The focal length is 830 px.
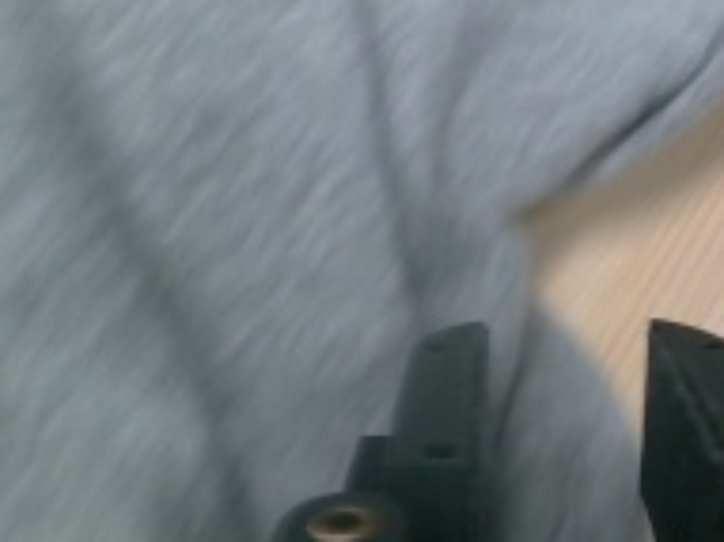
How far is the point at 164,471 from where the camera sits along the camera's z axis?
99 mm

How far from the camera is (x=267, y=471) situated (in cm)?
10.0

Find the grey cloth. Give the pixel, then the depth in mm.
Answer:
(62, 172), 131 mm

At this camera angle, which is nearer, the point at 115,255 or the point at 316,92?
the point at 115,255

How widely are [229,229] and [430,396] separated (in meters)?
0.051

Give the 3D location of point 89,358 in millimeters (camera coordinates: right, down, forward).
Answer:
(-33, 11, 108)

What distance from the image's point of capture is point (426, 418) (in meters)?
0.082

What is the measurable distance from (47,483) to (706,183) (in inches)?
5.05

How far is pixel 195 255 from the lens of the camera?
12.2 centimetres

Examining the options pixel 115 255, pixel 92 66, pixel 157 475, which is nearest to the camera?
pixel 157 475

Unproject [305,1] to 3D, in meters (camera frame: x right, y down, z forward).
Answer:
(-0.010, -0.052, 0.169)

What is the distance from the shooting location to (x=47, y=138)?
135mm

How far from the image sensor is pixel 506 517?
100mm

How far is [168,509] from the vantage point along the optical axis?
9.7 centimetres

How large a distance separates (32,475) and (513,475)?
57 mm

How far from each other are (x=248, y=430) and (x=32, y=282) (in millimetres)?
36

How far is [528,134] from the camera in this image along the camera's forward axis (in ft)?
0.502

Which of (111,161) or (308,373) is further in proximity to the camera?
(111,161)
